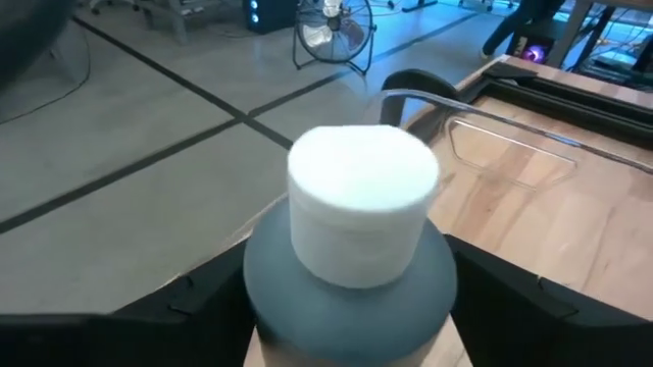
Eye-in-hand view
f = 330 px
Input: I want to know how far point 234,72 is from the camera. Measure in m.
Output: 2.44 meters.
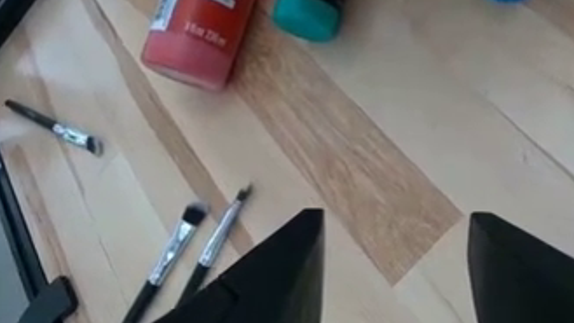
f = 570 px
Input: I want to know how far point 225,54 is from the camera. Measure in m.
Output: 0.32 meters.
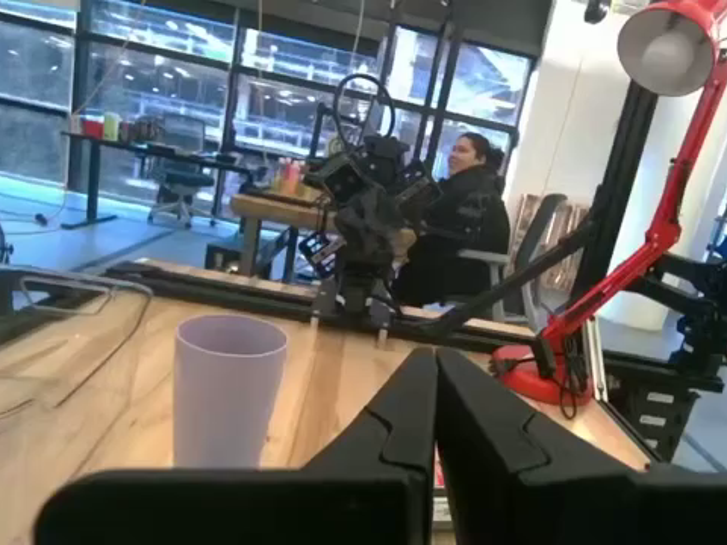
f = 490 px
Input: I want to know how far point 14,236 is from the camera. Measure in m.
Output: 3.45 meters.
